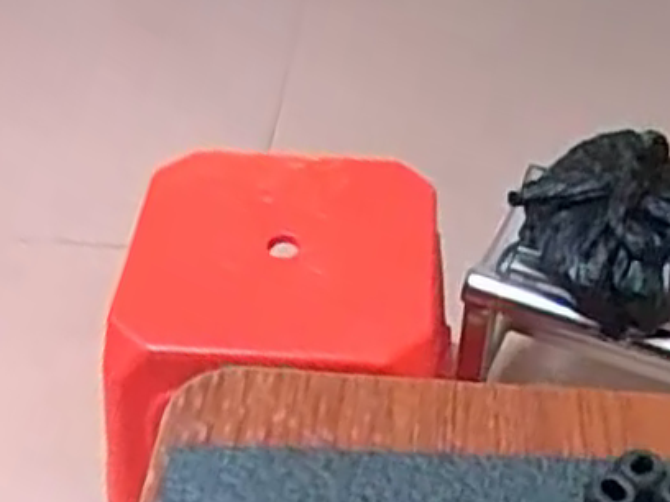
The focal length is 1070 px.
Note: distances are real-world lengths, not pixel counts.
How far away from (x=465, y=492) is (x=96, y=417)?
133.5 centimetres

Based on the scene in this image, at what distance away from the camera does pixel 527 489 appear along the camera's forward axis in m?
0.36

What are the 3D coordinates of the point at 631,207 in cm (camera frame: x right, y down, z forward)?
(24.9, -3.6, 88.3)

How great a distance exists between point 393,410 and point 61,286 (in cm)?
127.3

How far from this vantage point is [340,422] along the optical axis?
0.39m

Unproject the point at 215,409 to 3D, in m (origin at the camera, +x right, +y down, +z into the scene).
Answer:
(-0.044, 0.059, 0.398)

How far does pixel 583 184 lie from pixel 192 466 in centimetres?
64.3

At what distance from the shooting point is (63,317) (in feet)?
5.29

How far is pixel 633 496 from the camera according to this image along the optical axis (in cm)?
34.6

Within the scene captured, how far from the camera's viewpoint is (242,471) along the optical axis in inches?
14.32

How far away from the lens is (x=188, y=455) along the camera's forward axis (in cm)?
37.2

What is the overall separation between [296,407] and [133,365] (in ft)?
1.39

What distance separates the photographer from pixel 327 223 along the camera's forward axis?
90.6cm

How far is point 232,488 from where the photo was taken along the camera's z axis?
1.176 feet

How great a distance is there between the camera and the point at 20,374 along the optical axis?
1657mm

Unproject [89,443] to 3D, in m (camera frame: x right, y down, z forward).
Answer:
(-0.367, 0.292, 1.628)

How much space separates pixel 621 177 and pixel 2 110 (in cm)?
104.9
